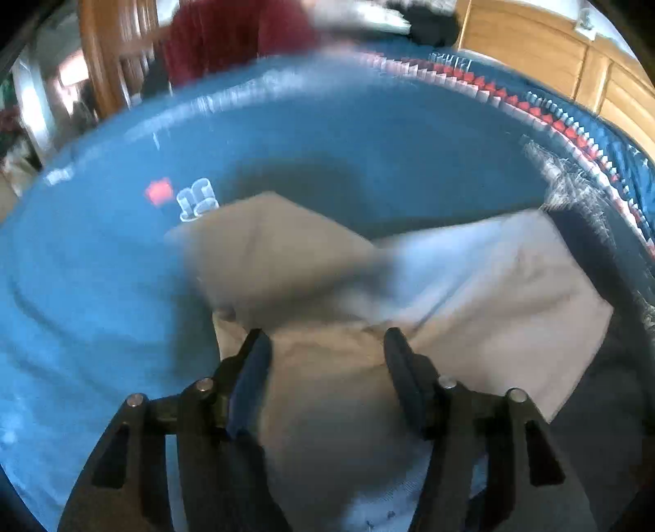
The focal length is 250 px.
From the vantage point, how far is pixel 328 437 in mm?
77

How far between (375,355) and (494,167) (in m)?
0.20

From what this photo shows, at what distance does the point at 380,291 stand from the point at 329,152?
0.14 meters

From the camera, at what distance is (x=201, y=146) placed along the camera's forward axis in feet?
0.68

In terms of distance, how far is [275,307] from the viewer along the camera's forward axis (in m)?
0.10

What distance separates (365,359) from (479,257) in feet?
0.26

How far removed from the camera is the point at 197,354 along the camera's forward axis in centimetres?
9.9

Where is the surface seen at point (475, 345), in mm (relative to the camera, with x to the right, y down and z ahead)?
(65, 32, 95)

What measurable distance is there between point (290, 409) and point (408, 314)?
0.06 m

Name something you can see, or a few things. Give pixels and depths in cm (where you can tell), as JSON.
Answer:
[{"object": "printed motif", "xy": [196, 201], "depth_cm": 15.6}, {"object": "blue bed cover", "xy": [102, 286]}]

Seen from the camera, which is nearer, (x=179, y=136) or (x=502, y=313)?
(x=502, y=313)

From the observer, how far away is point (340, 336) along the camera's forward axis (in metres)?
0.10

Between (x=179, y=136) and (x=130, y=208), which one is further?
(x=179, y=136)

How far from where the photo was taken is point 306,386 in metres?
0.09

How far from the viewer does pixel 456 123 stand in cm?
23.0

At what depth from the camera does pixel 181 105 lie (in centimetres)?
33.5

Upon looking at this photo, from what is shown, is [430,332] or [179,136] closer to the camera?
[430,332]

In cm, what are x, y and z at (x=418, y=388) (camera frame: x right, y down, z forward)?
(2.8, 3.6, 6.9)
